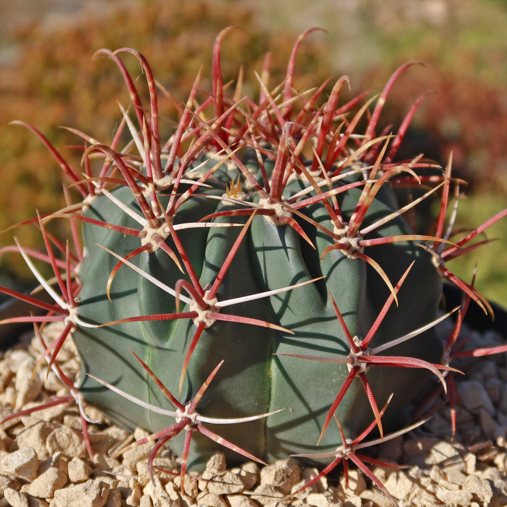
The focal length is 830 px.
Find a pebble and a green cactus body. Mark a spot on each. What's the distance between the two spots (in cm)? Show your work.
Pebble: pixel (221, 483), depth ≈ 23.0 cm
Green cactus body: pixel (249, 342), depth ≈ 21.9 cm
Offset across the image ≈ 4.1 cm
Depth offset = 23.0 - 21.9 = 1.1 cm
Total distance = sqrt(offset across the image^2 + depth offset^2) = sqrt(4.1^2 + 1.1^2) = 4.2 cm
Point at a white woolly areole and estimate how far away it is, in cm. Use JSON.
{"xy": [356, 358], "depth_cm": 21.6}
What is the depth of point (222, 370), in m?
0.220
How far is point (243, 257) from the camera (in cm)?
22.2
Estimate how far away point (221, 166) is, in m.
0.252
